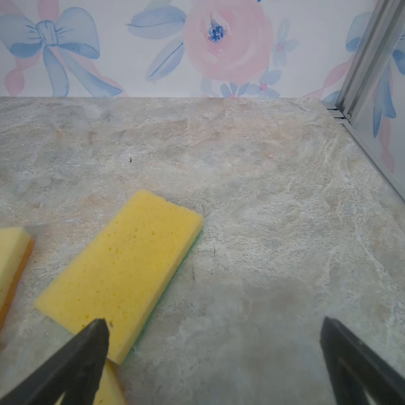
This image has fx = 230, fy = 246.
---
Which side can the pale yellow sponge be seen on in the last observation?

left

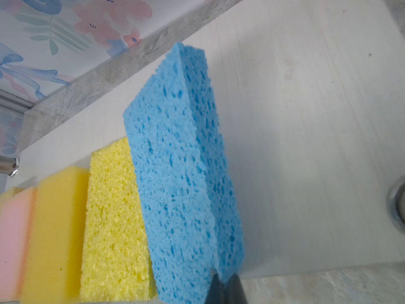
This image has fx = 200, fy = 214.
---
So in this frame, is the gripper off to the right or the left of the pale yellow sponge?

right

